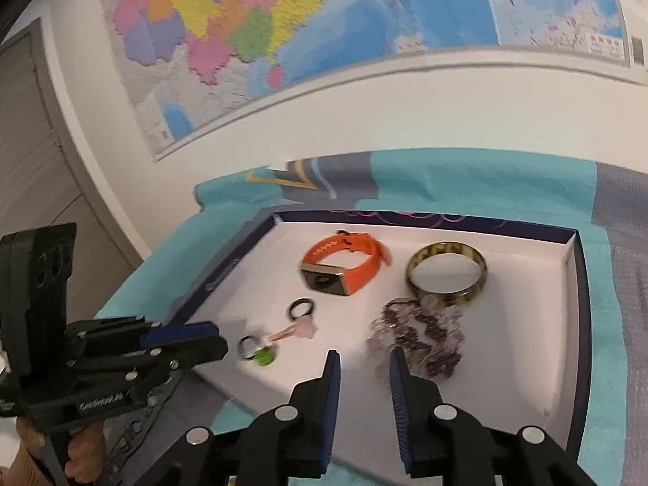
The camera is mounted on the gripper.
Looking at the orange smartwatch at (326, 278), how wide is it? approximately 2.6 inches
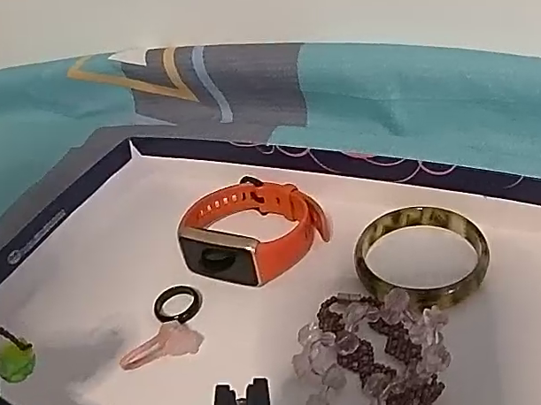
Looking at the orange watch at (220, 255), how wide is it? approximately 2.7 inches
